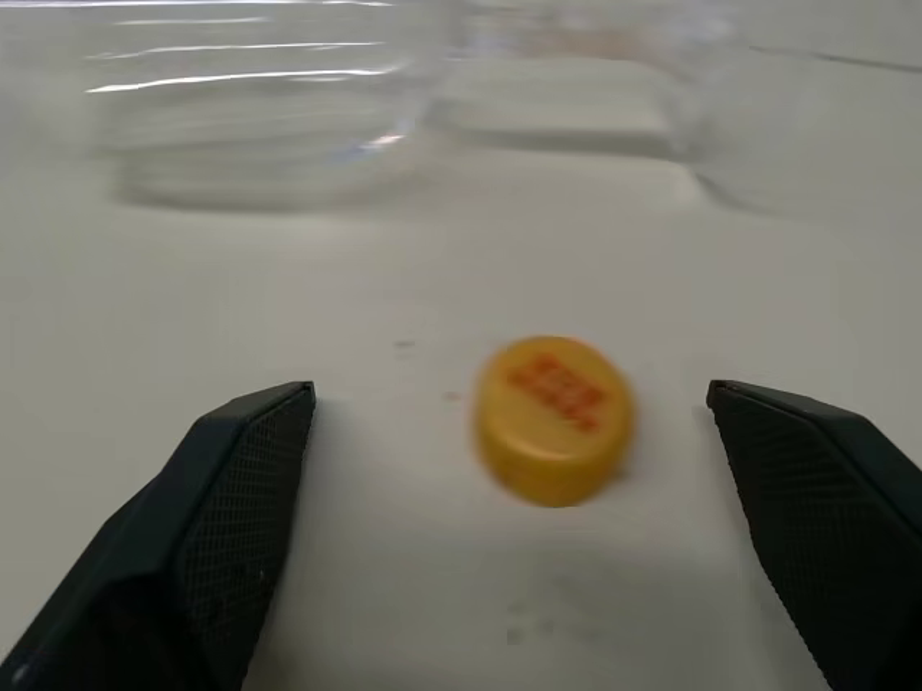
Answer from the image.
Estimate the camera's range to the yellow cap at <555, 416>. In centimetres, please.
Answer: approx. 9.1 cm
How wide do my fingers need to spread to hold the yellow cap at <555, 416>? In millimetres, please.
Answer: approx. 26 mm
